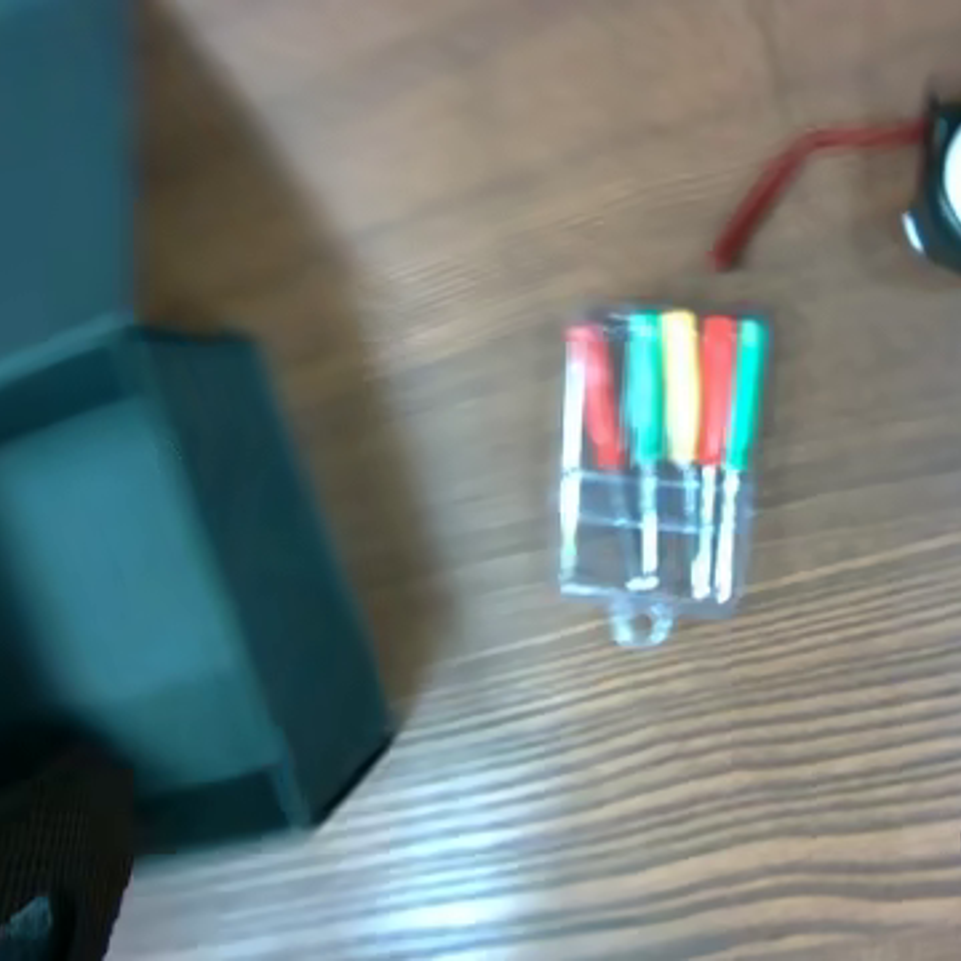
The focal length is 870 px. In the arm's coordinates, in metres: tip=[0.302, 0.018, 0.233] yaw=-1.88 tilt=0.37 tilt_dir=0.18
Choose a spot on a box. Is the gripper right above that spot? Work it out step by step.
Box: at (25, 535)
Going straight down, the gripper lands at: (668, 504)
Offset right in the picture ~ -0.286 m
Offset up in the picture ~ -0.024 m
Picture right, in the arm's axes = (cos(yaw), sin(yaw)) = (cos(-1.88), sin(-1.88)) = (-0.304, -0.953)
Picture up, in the arm's axes = (-sin(yaw), cos(yaw)) = (0.953, -0.304)
Move = offset right * picture right + offset up * picture up = -0.286 * (-0.304, -0.953) + (-0.024) * (0.953, -0.304) = (0.064, 0.280) m
Goal = tip + move = (0.302, 0.018) + (0.064, 0.280) = (0.366, 0.298) m
Distance to move = sqrt(0.064**2 + 0.280**2) = 0.287 m
Lined up (within 0.02 m)? 0.287 >= 0.02, so no
